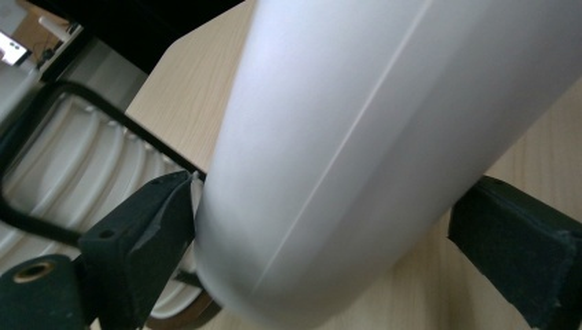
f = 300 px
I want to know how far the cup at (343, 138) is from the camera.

53 mm

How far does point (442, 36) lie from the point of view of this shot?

44 mm

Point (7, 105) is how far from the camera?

109 mm

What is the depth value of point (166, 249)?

73 mm

